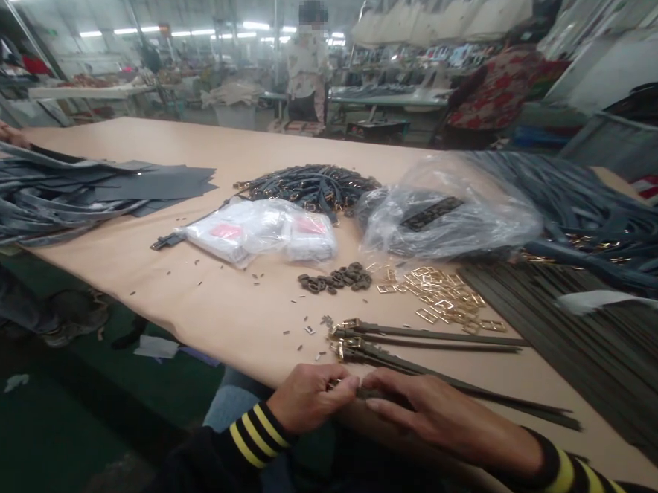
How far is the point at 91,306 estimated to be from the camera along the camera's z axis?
0.973 meters

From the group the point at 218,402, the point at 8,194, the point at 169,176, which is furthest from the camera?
the point at 169,176

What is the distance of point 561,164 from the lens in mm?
965

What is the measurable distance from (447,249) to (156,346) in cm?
118.0

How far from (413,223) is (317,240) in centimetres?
23.5

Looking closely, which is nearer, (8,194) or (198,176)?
(8,194)

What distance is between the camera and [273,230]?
1.501 feet

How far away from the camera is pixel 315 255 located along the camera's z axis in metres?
0.453

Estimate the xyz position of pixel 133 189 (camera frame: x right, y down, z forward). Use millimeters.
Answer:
(-557, -225, 576)

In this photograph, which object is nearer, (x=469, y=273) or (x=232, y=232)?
(x=232, y=232)

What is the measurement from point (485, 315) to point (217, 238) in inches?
18.90

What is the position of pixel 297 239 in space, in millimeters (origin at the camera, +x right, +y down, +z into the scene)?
(-62, -18, 455)

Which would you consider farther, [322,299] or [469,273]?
[469,273]

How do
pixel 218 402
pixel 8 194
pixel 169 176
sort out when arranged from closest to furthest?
pixel 218 402
pixel 8 194
pixel 169 176

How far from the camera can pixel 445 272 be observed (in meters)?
0.507

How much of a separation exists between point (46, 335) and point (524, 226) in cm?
162.7

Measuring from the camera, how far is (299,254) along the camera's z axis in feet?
1.468

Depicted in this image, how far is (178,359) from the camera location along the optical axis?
839mm

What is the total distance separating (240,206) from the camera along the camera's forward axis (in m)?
0.521

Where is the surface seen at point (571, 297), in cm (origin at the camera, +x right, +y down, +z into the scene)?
(35.1, 10.5, 45.8)

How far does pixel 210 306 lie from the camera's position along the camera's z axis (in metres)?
0.348

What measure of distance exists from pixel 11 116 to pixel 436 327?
5411mm

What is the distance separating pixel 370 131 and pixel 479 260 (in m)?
2.093
